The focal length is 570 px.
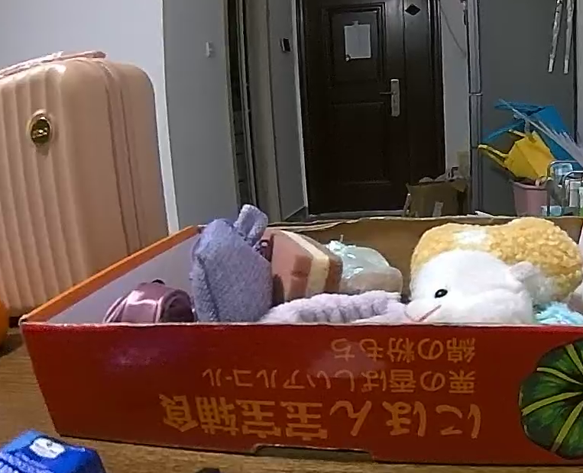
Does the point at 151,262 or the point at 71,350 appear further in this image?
the point at 151,262

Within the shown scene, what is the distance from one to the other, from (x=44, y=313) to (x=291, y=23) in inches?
183.44

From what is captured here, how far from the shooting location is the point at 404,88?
4538 mm

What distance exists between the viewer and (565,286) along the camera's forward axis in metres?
0.291

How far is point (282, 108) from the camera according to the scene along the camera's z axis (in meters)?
4.336

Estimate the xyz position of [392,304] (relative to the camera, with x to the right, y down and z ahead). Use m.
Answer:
(0.054, 0.037, 0.302)

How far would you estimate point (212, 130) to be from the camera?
3272mm

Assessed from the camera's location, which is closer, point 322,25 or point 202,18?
point 202,18

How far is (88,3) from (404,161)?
9.533 ft

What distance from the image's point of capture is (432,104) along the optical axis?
4508mm

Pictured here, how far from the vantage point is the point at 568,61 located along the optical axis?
8.423 feet

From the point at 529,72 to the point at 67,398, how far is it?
2848mm

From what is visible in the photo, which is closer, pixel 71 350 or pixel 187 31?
pixel 71 350

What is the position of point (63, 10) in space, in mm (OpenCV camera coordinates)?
(-1269, -1247, 2737)

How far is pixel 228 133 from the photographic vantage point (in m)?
3.497

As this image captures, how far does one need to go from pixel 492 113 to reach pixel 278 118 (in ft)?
6.253

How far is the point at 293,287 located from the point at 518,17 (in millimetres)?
2776

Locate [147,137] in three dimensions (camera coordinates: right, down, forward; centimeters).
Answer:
(-14.6, -10.1, 55.3)

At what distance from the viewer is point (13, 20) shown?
2.830 m

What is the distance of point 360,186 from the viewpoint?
15.846ft

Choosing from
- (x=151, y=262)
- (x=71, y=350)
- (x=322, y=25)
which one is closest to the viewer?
(x=71, y=350)

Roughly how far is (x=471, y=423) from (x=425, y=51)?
4.601 metres

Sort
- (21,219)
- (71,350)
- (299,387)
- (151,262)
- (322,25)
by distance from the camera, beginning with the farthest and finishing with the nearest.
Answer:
(322,25), (21,219), (151,262), (71,350), (299,387)
